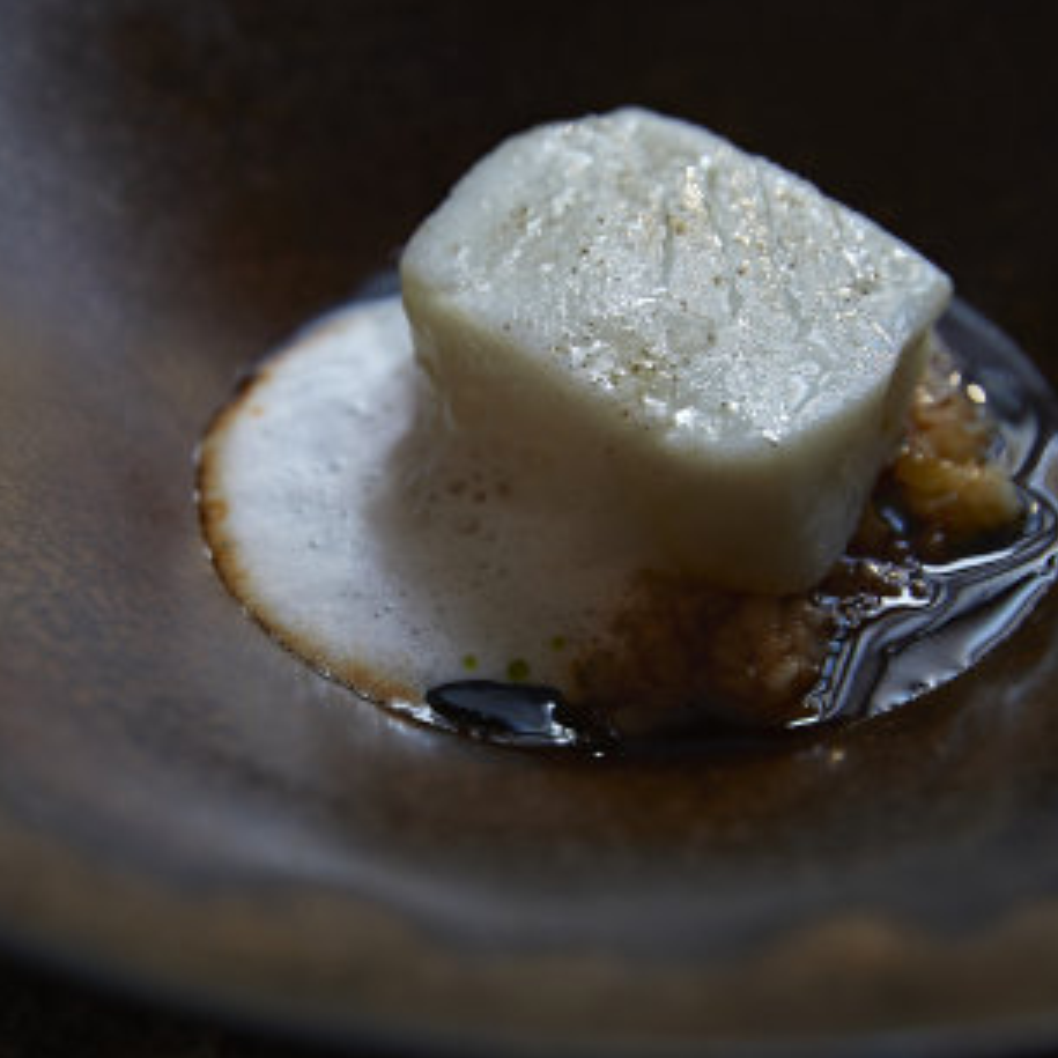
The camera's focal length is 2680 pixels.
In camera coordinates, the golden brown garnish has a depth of 9.1 inches.
